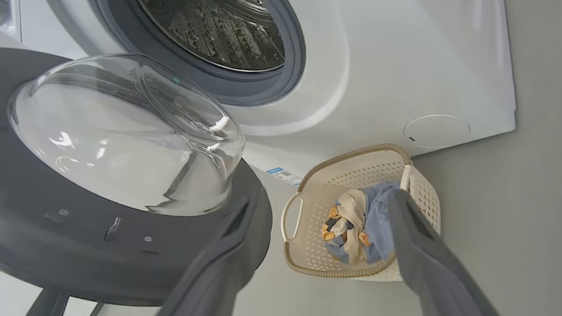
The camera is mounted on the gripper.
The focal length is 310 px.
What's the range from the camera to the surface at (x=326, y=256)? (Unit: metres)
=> 0.653
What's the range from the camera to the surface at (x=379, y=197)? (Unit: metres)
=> 0.514
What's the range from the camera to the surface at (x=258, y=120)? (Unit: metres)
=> 0.647
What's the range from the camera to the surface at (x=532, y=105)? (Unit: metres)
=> 0.465
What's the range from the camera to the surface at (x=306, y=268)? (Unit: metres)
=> 0.574
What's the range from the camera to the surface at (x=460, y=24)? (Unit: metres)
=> 0.387
